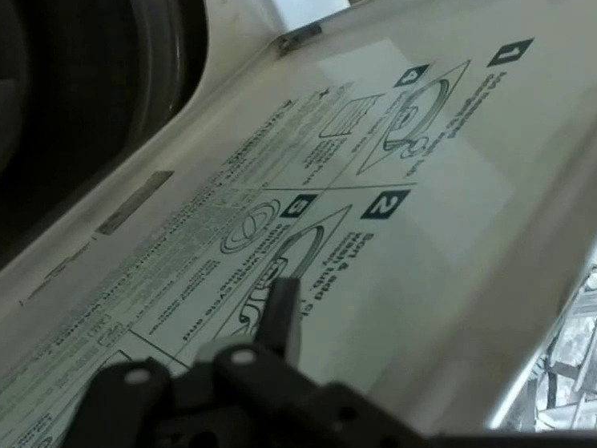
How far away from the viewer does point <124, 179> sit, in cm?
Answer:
~53.5 cm
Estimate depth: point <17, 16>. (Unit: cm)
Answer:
~94.0 cm
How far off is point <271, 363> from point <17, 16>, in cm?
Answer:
~98.9 cm
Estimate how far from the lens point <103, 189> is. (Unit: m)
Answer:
~0.529 m
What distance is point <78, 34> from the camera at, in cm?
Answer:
~95.9 cm
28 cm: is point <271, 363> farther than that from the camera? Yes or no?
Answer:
no
